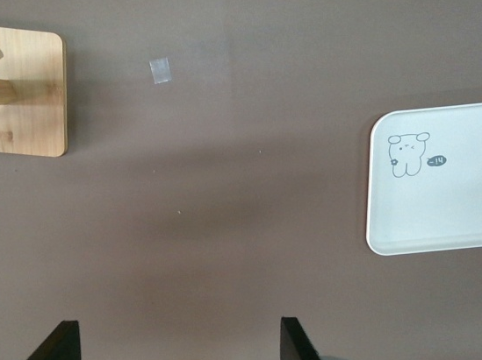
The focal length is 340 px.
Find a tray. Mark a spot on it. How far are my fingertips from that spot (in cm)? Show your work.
Where the fingertips would meet: at (182, 326), depth ≈ 16.4 cm
Tray: at (424, 208), depth ≈ 51.2 cm
Forward = object depth - fingertip depth = 51.2 - 16.4 = 34.8 cm
Right of the fingertips ≈ 34.5 cm
Down from the fingertips ≈ -4.8 cm
Straight-line distance = sqrt(forward^2 + right^2 + down^2) = sqrt(34.8^2 + 34.5^2 + (-4.8)^2) = 49.2 cm
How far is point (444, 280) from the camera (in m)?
0.550
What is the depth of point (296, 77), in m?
0.456
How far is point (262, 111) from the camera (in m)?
0.468
